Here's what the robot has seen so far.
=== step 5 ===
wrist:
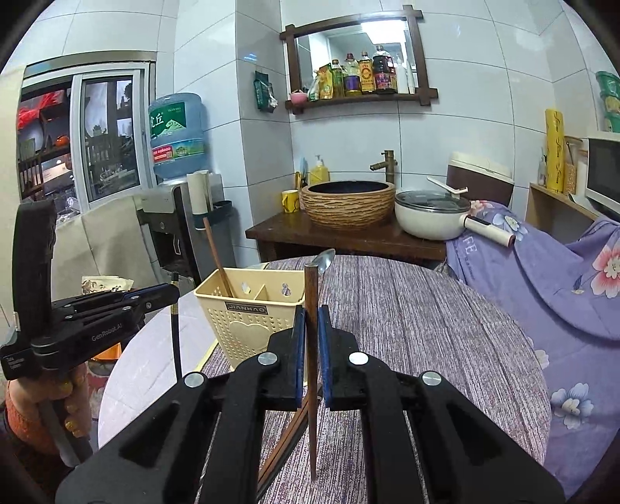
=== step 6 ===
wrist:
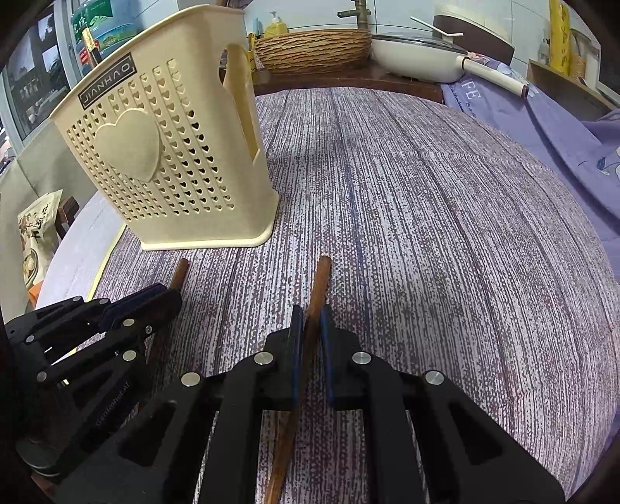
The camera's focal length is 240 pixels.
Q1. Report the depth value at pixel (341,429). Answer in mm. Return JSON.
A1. {"result_mm": 91}

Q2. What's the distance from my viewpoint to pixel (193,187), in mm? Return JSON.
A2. {"result_mm": 130}

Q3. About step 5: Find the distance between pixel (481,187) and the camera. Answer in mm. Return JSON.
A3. {"result_mm": 694}

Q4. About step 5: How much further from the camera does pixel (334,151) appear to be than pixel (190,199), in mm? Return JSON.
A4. {"result_mm": 278}

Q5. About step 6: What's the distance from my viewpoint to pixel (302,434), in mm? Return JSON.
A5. {"result_mm": 91}

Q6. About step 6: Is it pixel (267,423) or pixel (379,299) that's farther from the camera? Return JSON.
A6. {"result": "pixel (379,299)"}

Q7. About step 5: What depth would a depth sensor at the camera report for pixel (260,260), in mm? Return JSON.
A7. {"result_mm": 1122}

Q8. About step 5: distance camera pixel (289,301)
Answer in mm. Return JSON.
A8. {"result_mm": 317}

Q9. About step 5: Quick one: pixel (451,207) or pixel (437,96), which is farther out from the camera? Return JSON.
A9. {"result": "pixel (437,96)"}

